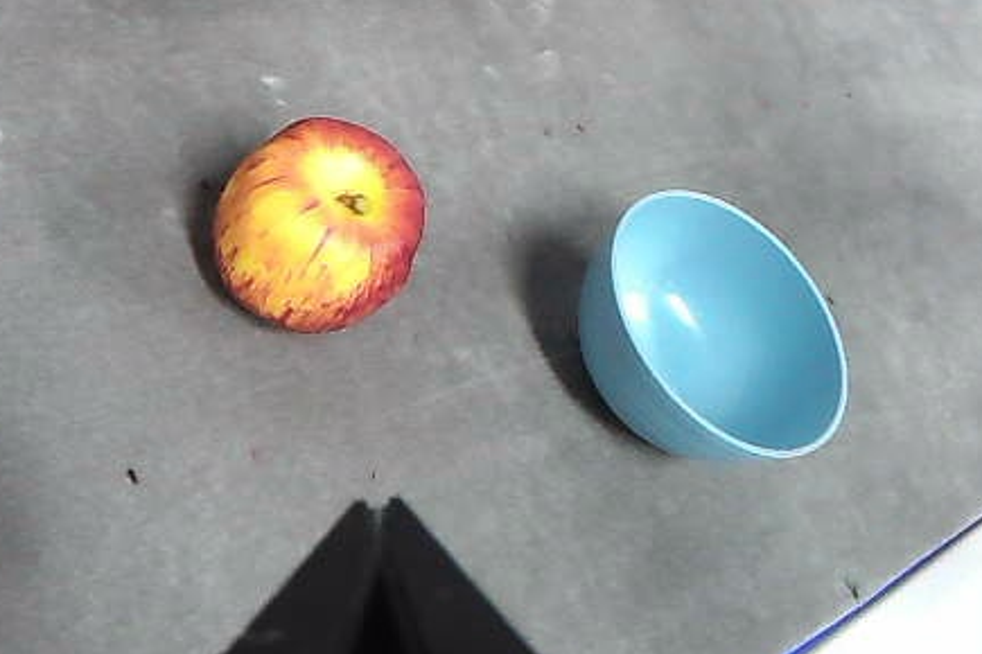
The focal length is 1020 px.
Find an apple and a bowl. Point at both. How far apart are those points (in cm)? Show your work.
Apple: at (321, 210), depth ≈ 34.8 cm
Bowl: at (712, 346), depth ≈ 48.2 cm
Gap in the image plane ≈ 18.4 cm
Depth gap = 48.2 - 34.8 = 13.4 cm
Straight-line distance = √(gap in the image plane² + depth gap²) = √(18.4² + 13.4²) = 22.8 cm
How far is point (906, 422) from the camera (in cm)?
54.0
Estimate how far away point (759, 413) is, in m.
0.449
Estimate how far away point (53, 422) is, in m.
0.335
